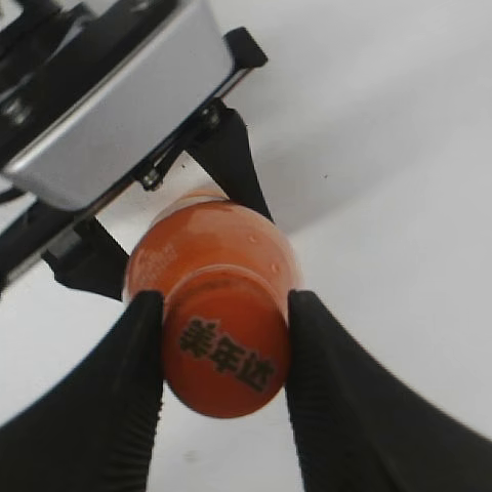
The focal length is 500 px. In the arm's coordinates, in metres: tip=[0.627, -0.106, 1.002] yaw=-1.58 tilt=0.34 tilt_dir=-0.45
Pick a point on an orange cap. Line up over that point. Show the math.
Orange cap: pixel (224, 355)
Going straight down, the gripper lands at: (227, 332)
Offset right in the image: about -0.002 m
Offset up in the image: about 0.000 m
Image right, in the arm's axes = (cos(yaw), sin(yaw)) = (cos(-1.58), sin(-1.58)) = (-0.009, -1.000)
Image up, in the arm's axes = (-sin(yaw), cos(yaw)) = (1.000, -0.009)
Move = offset right * image right + offset up * image up = -0.002 * (-0.009, -1.000) + 0.000 * (1.000, -0.009) = (0.000, 0.002) m
Target = tip + move = (0.627, -0.106) + (0.000, 0.002) = (0.627, -0.104) m
Distance to move = sqrt(0.000^2 + 0.002^2) = 0.002 m
Lined up already (within 0.02 m)? 0.002 < 0.02, so yes
